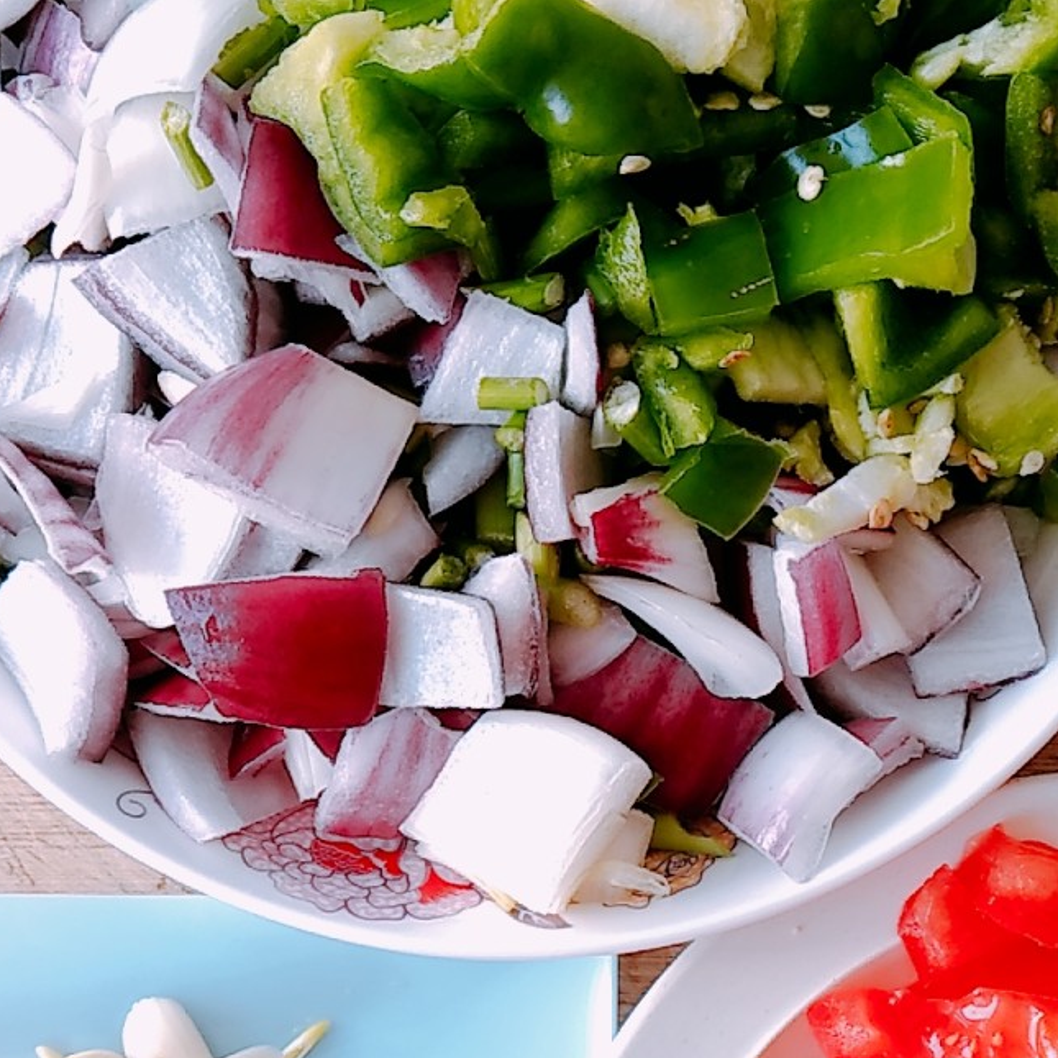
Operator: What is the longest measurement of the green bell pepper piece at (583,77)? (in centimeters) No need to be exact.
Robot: ~4 cm.
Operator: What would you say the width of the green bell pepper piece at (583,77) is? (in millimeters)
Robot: ~21 mm.
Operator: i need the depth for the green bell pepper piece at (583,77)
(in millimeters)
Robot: ~419 mm.
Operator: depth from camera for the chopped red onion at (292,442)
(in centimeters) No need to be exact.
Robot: ~45 cm.
